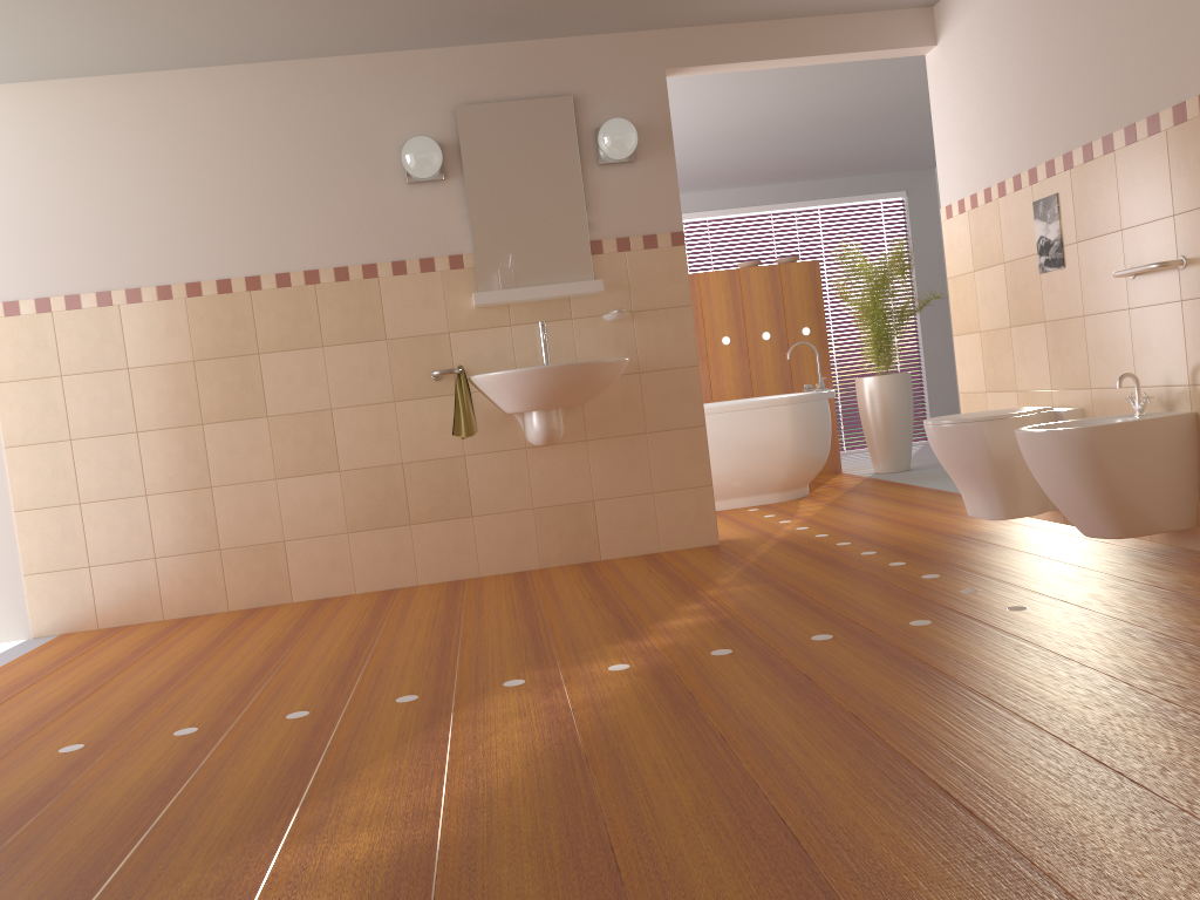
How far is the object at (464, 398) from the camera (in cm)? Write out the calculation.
Edges: (461, 365), (461, 438)
Actual size ≈ 30.3 cm
Apparent size = 438 - 365 = 73 px
Focal length ≈ 1040 px
Distance = focal length × actual size / apparent size = 1040 × 30.3 / 73 = 431.7 cm
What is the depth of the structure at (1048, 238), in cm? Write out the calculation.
Edges: (1044, 197), (1052, 270)
Actual size ≈ 28.0 cm
Apparent size = √((1052 - 1044)² + (270 - 197)²) = 73 px
Distance = focal length × actual size / apparent size = 1040 × 28.0 / 73 = 398.9 cm
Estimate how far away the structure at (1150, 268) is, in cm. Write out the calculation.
Edges: (1114, 276), (1186, 261)
Actual size ≈ 24.1 cm
Apparent size = √((1186 - 1114)² + (276 - 261)²) = 74 px
Distance = focal length × actual size / apparent size = 1040 × 24.1 / 74 = 338.7 cm
